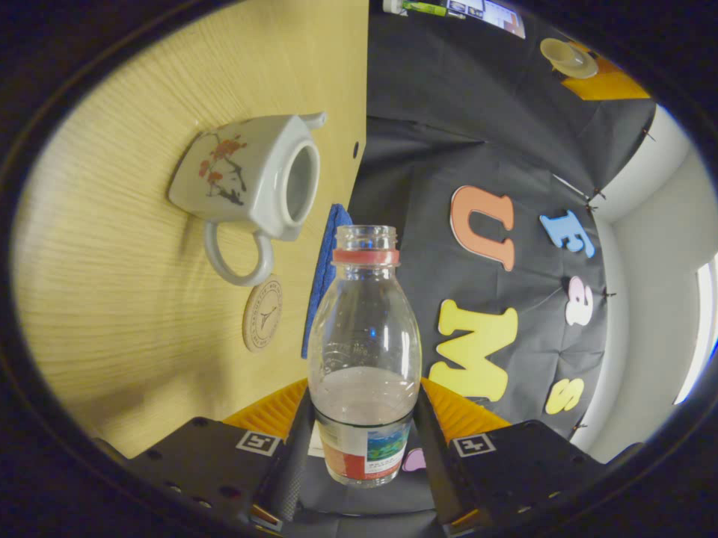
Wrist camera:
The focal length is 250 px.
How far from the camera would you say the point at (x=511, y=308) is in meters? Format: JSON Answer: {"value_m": 0.726}
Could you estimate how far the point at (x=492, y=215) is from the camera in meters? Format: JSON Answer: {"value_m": 0.834}
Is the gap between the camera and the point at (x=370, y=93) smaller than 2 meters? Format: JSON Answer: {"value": true}
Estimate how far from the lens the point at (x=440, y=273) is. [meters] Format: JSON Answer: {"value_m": 0.736}
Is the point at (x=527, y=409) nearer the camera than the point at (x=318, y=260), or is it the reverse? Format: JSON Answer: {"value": "point at (x=318, y=260)"}
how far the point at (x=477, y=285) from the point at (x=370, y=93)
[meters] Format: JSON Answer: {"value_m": 0.951}
